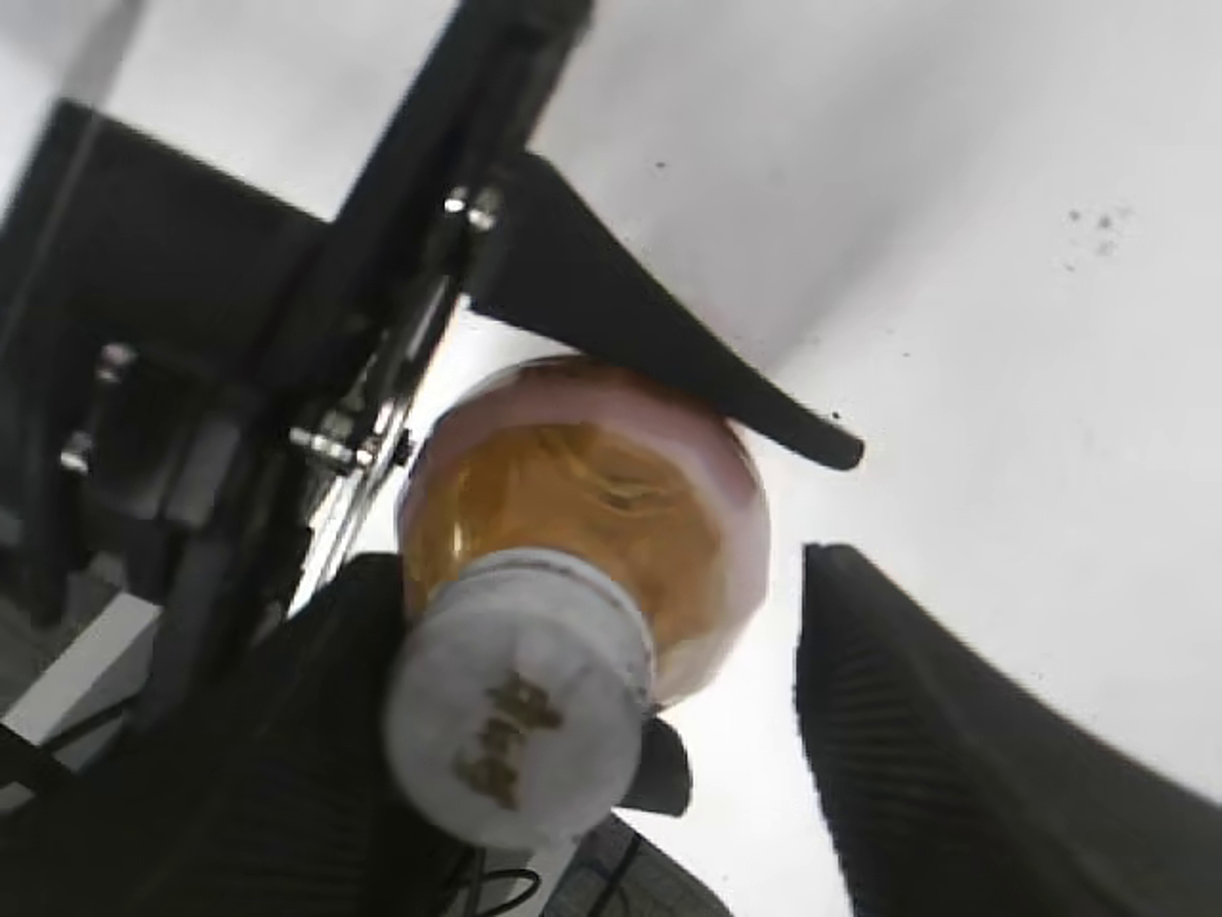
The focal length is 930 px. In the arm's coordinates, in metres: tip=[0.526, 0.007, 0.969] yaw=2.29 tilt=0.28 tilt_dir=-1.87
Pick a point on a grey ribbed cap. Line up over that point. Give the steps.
Grey ribbed cap: pixel (512, 698)
Spot straight below the gripper: (606, 619)
Offset right in the image ≈ -0.006 m
Offset up in the image ≈ 0.002 m
Image right, in the arm's axes = (cos(yaw), sin(yaw)) = (cos(2.29), sin(2.29)) = (-0.659, 0.752)
Image up, in the arm's axes = (-sin(yaw), cos(yaw)) = (-0.752, -0.659)
Move = offset right × image right + offset up × image up = -0.006 × (-0.659, 0.752) + 0.002 × (-0.752, -0.659) = (0.002, -0.006) m
Goal = tip + move = (0.526, 0.007) + (0.002, -0.006) = (0.528, 0.001) m
Distance to move = √(0.002² + (-0.006)²) = 0.006 m
Lined up before moving (within 0.02 m)? 0.006 < 0.02, so yes
